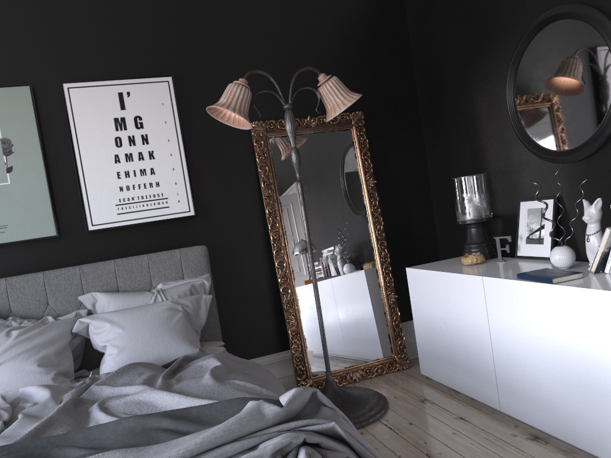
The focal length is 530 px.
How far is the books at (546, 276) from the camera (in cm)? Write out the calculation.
Edge pixels: (517, 274), (582, 277)
Physical size ≈ 34.9 cm
Size in pixels = √((582 − 517)² + (277 − 274)²) = 65 px
Distance from the camera = focal length × physical size ÷ size in pixels = 530 × 34.9 ÷ 65 = 284.6 cm
